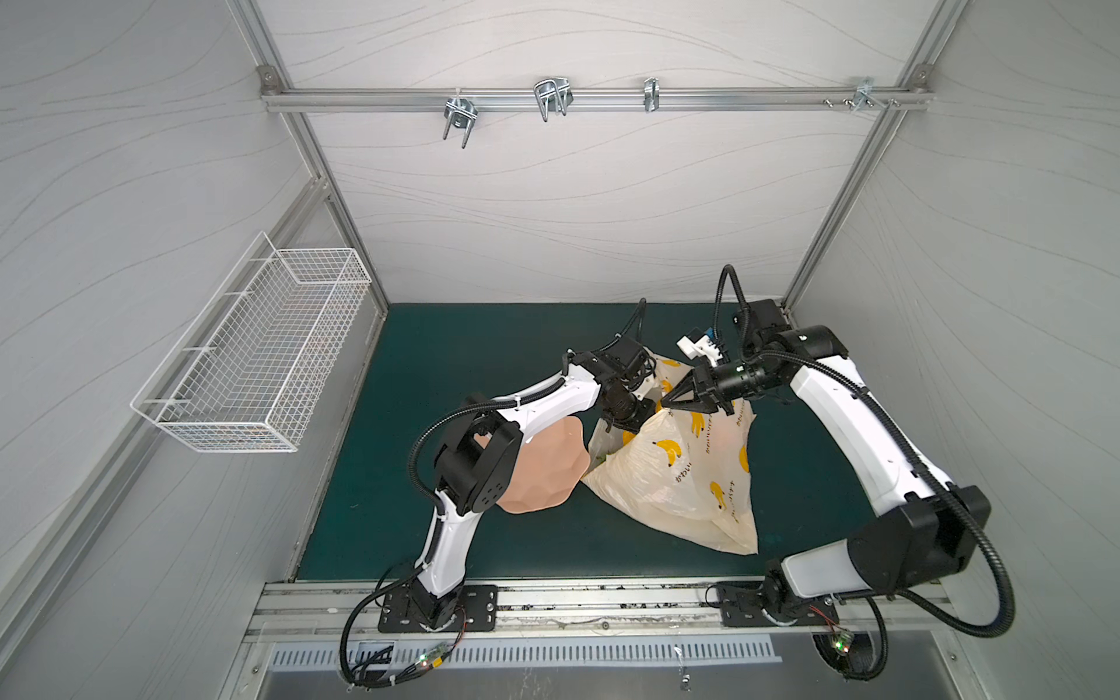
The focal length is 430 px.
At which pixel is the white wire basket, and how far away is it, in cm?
(254, 366), 70.4 cm
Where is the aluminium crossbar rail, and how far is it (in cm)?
(274, 99), 79.3 cm
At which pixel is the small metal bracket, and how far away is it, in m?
(651, 97), 0.802 m
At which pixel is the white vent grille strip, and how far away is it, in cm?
(408, 653), 71.1 cm
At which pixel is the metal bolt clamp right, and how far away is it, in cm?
(864, 95), 78.7 cm
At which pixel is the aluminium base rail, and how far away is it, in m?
(285, 612), 0.761 m
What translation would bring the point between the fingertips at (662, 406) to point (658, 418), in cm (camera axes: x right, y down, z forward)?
-0.9, 1.8, -1.3
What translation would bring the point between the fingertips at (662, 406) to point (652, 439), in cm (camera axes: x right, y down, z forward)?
-1.8, 5.6, -0.2
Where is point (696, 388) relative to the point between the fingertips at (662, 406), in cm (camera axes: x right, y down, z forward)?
3.5, -3.8, -7.5
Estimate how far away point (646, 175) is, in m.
0.969
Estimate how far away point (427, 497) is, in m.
0.528
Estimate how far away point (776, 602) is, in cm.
67.3
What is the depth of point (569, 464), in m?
0.899
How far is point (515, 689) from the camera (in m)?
0.680
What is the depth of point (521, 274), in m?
1.209
